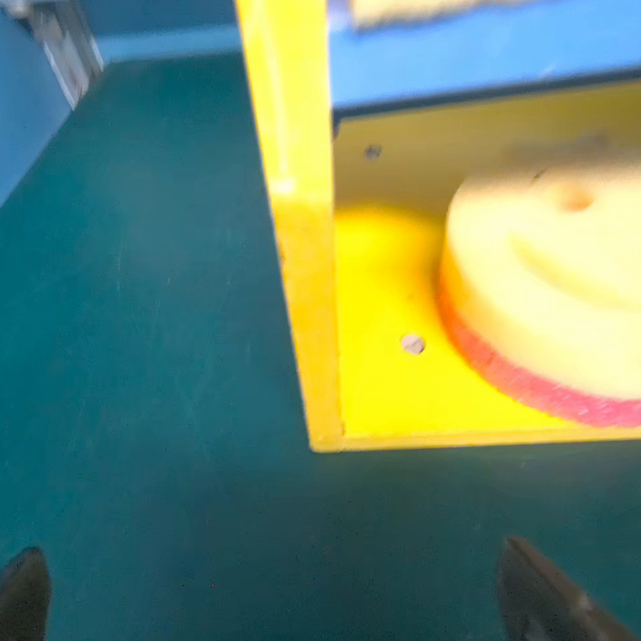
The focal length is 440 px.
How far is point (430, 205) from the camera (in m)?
0.229
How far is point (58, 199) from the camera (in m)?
0.303
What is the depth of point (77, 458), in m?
0.189
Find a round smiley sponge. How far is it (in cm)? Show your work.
Position in the image: (616, 285)
Edges: (613, 164), (624, 426)
Span in pixels = sqrt((624 - 613)^2 + (426 - 164)^2) = 262 px
Real span: about 9.2 cm
Distance from the camera = focal length * real span / span in pixels = 440 * 9.2 / 262 = 15.5 cm
